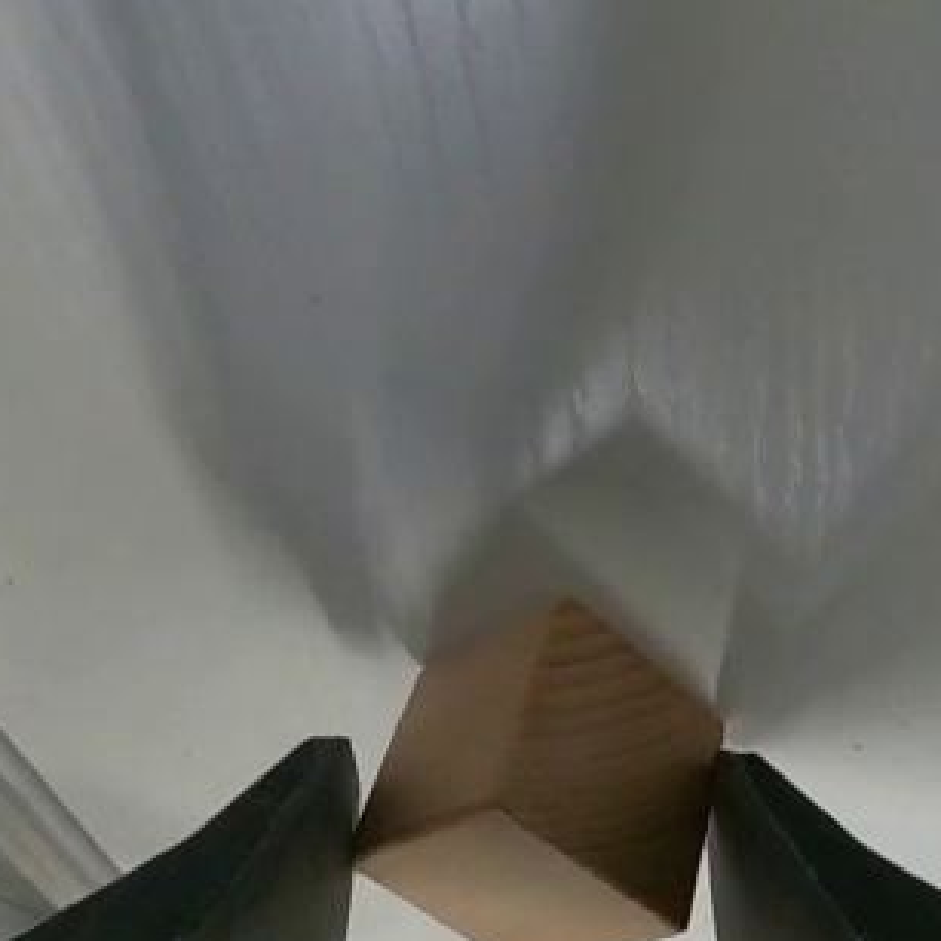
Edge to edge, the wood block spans 41 mm.
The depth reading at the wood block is 125 mm.
